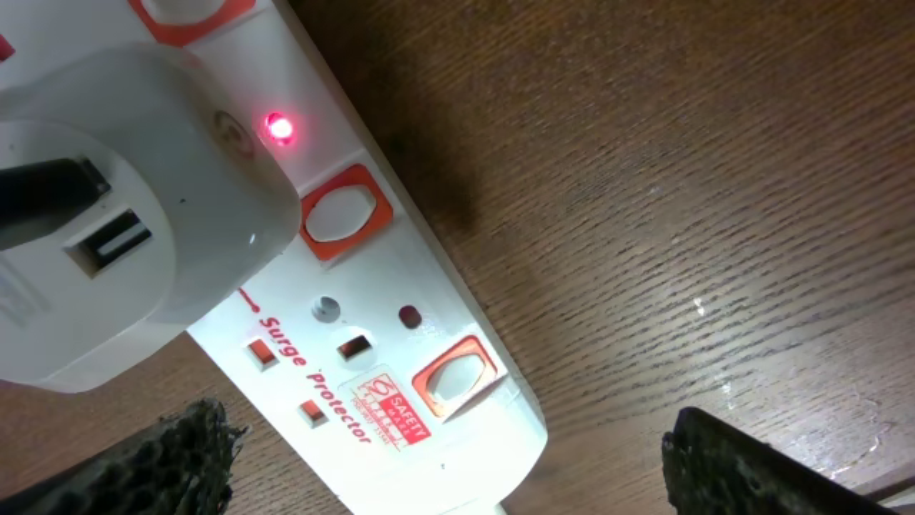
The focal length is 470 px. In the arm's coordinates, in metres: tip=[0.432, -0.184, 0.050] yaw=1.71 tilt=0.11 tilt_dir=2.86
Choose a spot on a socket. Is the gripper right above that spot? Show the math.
Socket: at (371, 344)
Spot straight below the gripper: (448, 348)
Error right in the image ≈ -0.021 m
Error up in the image ≈ 0.003 m
Image right, in the arm's axes = (cos(yaw), sin(yaw)) = (cos(1.71), sin(1.71)) = (-0.139, 0.990)
Image up, in the arm's axes = (-sin(yaw), cos(yaw)) = (-0.990, -0.139)
Move = error right · image right + error up · image up = -0.021 · (-0.139, 0.990) + 0.003 · (-0.990, -0.139) = (0.000, -0.021) m
Target = tip + move = (0.432, -0.184) + (0.000, -0.021) = (0.432, -0.205) m
Distance to move = √(0.000² + (-0.021)²) = 0.021 m
Lined up (within 0.02 m)? 0.021 ≥ 0.02, so no
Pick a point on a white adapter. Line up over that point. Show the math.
White adapter: at (116, 245)
Spot straight below the gripper: (448, 348)
Error right in the image ≈ -0.056 m
Error up in the image ≈ 0.041 m
Image right, in the arm's axes = (cos(yaw), sin(yaw)) = (cos(1.71), sin(1.71)) = (-0.139, 0.990)
Image up, in the arm's axes = (-sin(yaw), cos(yaw)) = (-0.990, -0.139)
Move = error right · image right + error up · image up = -0.056 · (-0.139, 0.990) + 0.041 · (-0.990, -0.139) = (-0.033, -0.061) m
Target = tip + move = (0.432, -0.184) + (-0.033, -0.061) = (0.399, -0.245) m
Distance to move = √((-0.033)² + (-0.061)²) = 0.069 m
Already lined up (within 0.02 m)? 0.069 ≥ 0.02, so no
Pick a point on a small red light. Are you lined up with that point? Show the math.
Small red light: at (279, 129)
Spot straight below the gripper: (448, 348)
Error right in the image ≈ -0.038 m
Error up in the image ≈ 0.057 m
Image right, in the arm's axes = (cos(yaw), sin(yaw)) = (cos(1.71), sin(1.71)) = (-0.139, 0.990)
Image up, in the arm's axes = (-sin(yaw), cos(yaw)) = (-0.990, -0.139)
Move = error right · image right + error up · image up = -0.038 · (-0.139, 0.990) + 0.057 · (-0.990, -0.139) = (-0.051, -0.046) m
Target = tip + move = (0.432, -0.184) + (-0.051, -0.046) = (0.381, -0.230) m
Distance to move = √((-0.051)² + (-0.046)²) = 0.069 m
Lined up (within 0.02 m)? 0.069 ≥ 0.02, so no
